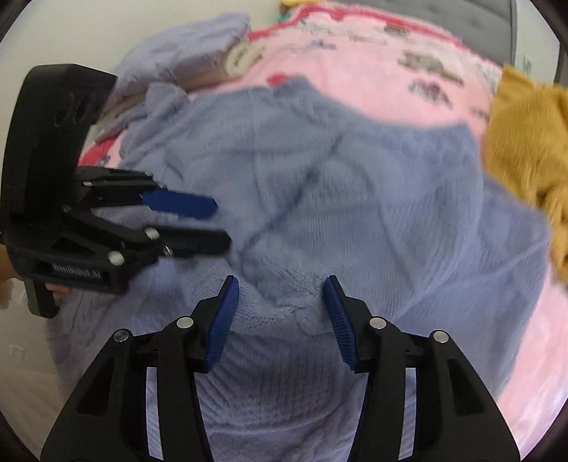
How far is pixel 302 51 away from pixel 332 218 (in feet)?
1.849

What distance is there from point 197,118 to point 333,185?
0.783 feet

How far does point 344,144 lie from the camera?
0.590ft

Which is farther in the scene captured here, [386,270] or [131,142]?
[131,142]

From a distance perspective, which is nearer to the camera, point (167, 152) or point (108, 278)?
point (108, 278)

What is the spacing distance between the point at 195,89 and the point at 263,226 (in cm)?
44.5

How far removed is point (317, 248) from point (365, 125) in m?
0.136

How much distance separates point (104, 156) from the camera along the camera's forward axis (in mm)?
374

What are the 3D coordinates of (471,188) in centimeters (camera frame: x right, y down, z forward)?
(15.2, -3.4, 13.1)

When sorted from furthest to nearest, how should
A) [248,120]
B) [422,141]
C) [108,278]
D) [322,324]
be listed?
[248,120] → [422,141] → [322,324] → [108,278]

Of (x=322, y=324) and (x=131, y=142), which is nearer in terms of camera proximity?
(x=322, y=324)

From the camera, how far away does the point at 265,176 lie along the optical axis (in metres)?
0.180

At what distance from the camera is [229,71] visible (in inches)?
15.46

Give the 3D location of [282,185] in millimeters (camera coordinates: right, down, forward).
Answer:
(-1, -35, 172)

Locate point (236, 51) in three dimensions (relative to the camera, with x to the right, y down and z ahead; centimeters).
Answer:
(-11.2, -42.1, 39.0)

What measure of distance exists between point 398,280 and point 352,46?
0.667 m

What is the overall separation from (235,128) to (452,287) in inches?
10.25

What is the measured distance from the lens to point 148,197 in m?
0.132

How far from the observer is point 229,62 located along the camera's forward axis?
38.1 centimetres

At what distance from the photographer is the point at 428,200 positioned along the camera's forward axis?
0.475 feet

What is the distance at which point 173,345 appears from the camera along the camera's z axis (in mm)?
64

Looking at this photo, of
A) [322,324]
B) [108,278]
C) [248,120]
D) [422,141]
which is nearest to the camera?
[108,278]

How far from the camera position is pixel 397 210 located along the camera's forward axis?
5.79 inches
